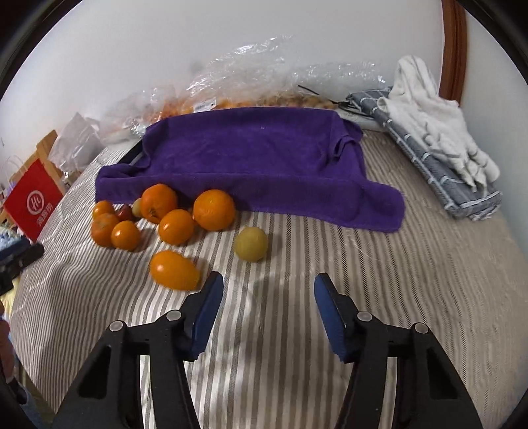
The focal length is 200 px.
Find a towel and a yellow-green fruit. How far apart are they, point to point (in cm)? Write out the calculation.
Towel: pixel (250, 158), depth ≈ 25.3 cm
Yellow-green fruit: pixel (251, 244), depth ≈ 15.2 cm
Offset in the image plane ≈ 10.1 cm
Depth offset = 25.3 - 15.2 = 10.1 cm
Straight-line distance = sqrt(offset in the image plane^2 + depth offset^2) = sqrt(10.1^2 + 10.1^2) = 14.3 cm
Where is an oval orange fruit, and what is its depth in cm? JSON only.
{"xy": [174, 270], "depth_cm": 13.5}
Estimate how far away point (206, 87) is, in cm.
36.1
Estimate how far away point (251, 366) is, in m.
0.110
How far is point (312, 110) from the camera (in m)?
0.288
